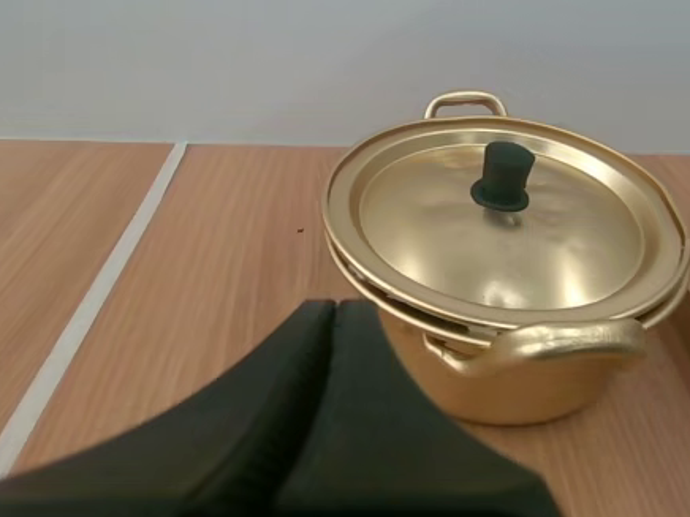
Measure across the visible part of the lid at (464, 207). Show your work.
Physical size ≈ 16.6 cm
Edges: (346, 154), (668, 298)
Size in the image = √((668 - 346)² + (298 - 154)²) = 353 px
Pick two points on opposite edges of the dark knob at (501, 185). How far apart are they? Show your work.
Physical size ≈ 3.1 cm
Edges: (498, 209), (508, 143)
Size in the image = √((508 - 498)² + (209 - 143)²) = 67 px
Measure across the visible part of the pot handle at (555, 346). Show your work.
Physical size ≈ 7.5 cm
Edges: (435, 356), (645, 339)
Size in the image = √((645 - 435)² + (356 - 339)²) = 211 px
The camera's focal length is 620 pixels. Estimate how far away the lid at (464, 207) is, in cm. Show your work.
Distance from the camera = focal length × physical size / size in the image = 620 × 16.6 / 353 = 29.2 cm
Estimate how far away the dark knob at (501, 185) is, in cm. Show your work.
Distance from the camera = focal length × physical size / size in the image = 620 × 3.1 / 67 = 28.7 cm
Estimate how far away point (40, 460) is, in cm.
24.7
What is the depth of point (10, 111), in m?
0.474
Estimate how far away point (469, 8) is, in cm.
44.4
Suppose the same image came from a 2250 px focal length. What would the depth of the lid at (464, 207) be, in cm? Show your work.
Distance from the camera = focal length × physical size / size in the image = 2250 × 16.6 / 353 = 105.8 cm
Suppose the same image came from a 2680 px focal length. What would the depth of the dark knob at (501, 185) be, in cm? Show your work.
Distance from the camera = focal length × physical size / size in the image = 2680 × 3.1 / 67 = 124.0 cm
